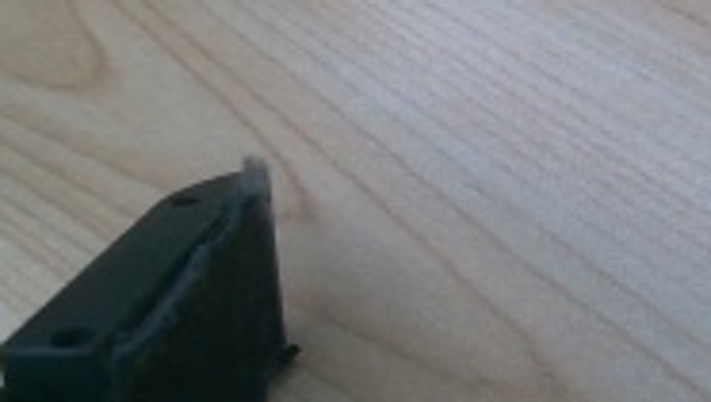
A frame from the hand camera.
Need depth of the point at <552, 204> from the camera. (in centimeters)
Close to 11.1 cm.
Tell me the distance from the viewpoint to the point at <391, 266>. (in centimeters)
Looks like 11.1 cm.
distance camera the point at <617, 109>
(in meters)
Its depth is about 0.115 m.
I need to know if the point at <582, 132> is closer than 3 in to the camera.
no
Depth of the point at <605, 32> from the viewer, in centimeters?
Close to 12.2 cm.
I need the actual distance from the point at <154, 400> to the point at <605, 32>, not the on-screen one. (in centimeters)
My estimate is 8.6 cm.
